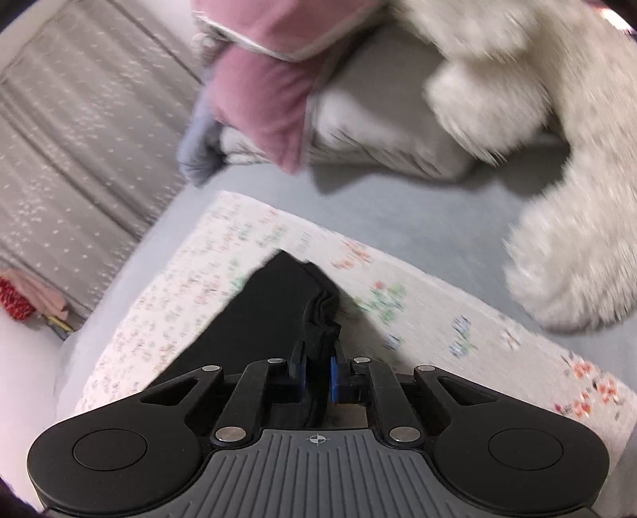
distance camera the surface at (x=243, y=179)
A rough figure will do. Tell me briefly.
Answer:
About 602mm.
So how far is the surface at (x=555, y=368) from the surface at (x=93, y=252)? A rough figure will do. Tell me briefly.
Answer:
roughly 2576mm
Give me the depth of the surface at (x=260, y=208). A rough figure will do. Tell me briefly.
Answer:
430mm from the camera.
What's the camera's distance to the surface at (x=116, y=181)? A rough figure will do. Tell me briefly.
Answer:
Approximately 1765mm.
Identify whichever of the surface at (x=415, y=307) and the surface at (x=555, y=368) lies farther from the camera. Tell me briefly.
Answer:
The surface at (x=415, y=307), I'd say.
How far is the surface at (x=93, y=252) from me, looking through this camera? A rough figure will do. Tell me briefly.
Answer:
Estimated at 1837mm.
